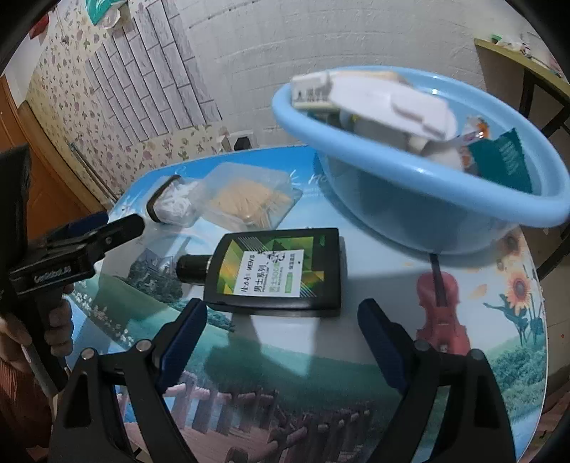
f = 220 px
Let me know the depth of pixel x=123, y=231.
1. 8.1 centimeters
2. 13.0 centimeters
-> 2. 13.0 centimeters
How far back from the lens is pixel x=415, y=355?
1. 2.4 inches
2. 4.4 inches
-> 1. 2.4 inches
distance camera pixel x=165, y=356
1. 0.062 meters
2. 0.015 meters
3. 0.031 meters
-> 1. 0.062 meters
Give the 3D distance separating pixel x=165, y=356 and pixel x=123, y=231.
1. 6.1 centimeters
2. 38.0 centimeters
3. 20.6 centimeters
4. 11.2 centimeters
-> 4. 11.2 centimeters
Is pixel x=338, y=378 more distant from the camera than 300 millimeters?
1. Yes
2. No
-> 2. No
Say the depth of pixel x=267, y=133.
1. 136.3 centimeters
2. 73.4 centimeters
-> 2. 73.4 centimeters
